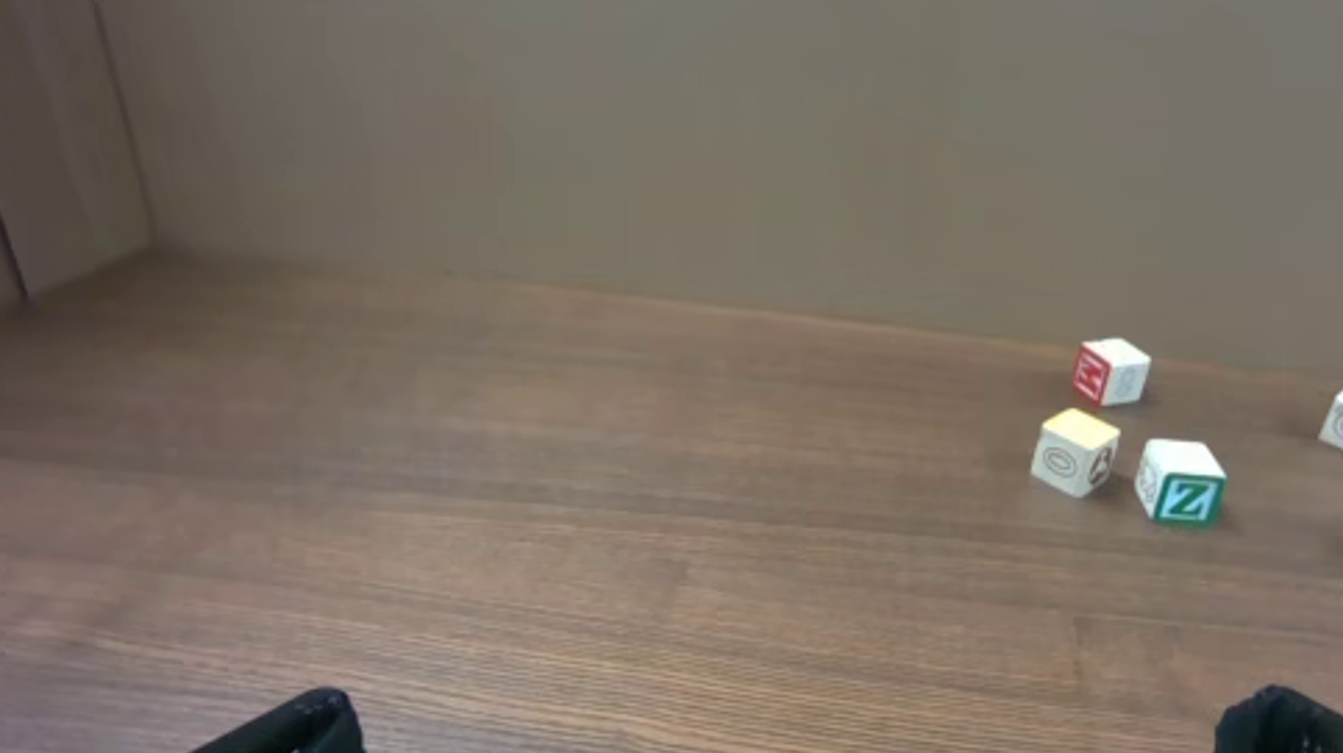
How wide is the pale wooden cube at (1074, 454), so I know how far to open the claw?
3.7 centimeters
How far is the pale wooden cube at (1074, 454) from me, looking through this camera?
45.1 centimeters
